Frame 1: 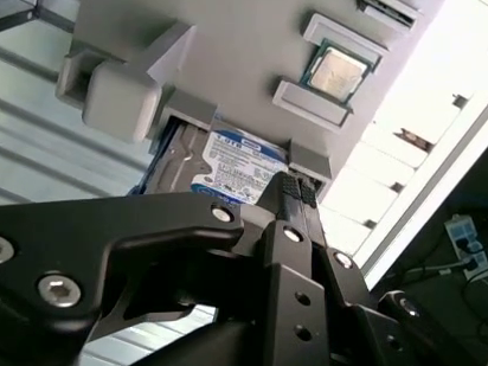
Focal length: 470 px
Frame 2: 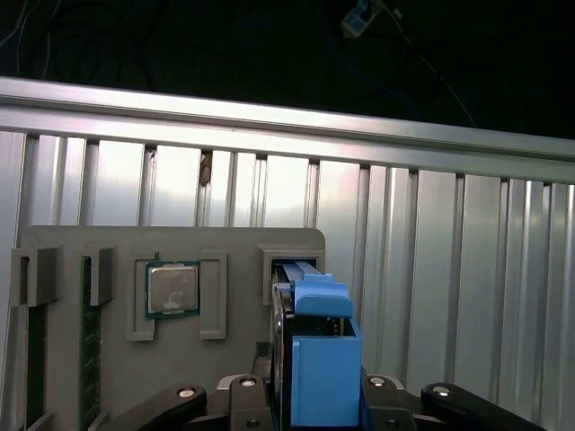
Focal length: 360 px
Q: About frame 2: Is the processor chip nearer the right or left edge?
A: left
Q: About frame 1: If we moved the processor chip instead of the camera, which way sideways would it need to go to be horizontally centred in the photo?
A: left
